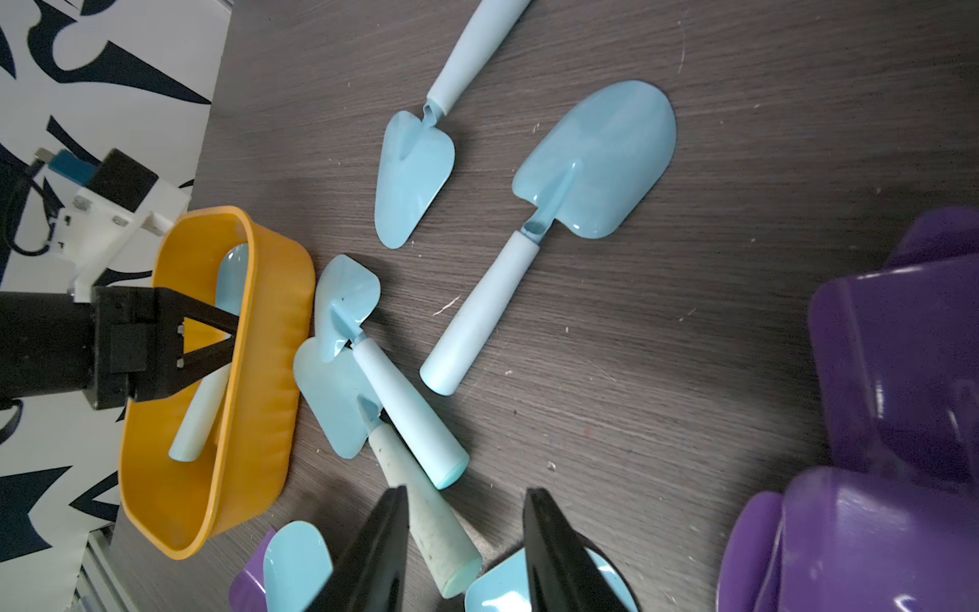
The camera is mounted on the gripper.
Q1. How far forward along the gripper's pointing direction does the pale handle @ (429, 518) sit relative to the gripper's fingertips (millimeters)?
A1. It's 58 mm.

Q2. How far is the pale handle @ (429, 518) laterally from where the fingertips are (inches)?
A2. Just about 0.9 in to the left.

